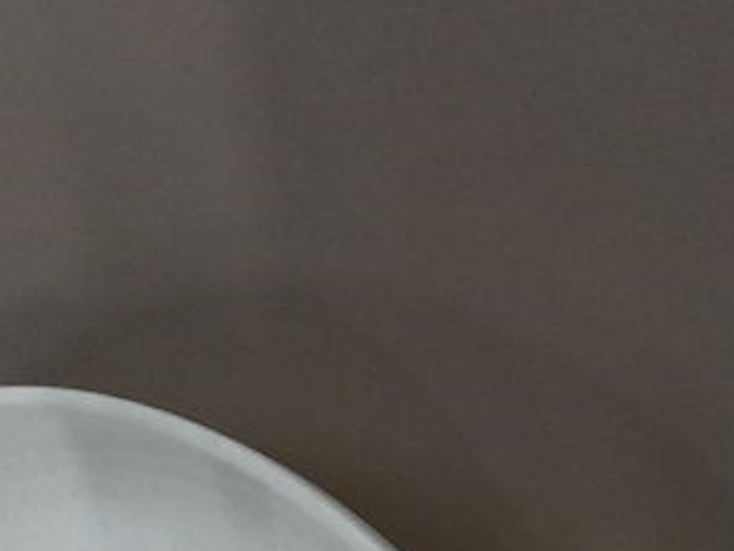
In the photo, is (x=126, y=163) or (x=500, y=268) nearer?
(x=500, y=268)

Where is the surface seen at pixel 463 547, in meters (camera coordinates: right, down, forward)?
(0.016, 0.045, 0.188)

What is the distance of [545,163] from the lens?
0.179 metres

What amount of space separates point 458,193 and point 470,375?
1.15 inches

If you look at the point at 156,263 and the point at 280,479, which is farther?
the point at 156,263

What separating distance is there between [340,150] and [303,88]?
0.012 m

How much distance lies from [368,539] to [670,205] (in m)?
0.069

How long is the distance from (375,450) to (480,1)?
74 mm

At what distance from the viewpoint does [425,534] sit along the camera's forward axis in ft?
0.625

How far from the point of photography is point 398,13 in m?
0.188

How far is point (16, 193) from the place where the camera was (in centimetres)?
22.2

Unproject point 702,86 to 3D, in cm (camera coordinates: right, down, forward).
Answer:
(4.9, -2.8, 16.8)

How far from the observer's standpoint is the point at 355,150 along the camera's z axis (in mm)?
192

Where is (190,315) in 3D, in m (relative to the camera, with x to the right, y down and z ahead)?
(-0.031, 0.007, 0.208)

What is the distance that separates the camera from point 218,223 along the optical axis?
0.204 m

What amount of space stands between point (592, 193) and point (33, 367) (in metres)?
0.112

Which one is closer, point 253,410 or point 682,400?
point 682,400

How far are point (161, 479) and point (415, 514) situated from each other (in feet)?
0.152

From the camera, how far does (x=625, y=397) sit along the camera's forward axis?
0.574 ft

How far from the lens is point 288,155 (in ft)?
0.648

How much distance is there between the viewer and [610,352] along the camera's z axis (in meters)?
0.175
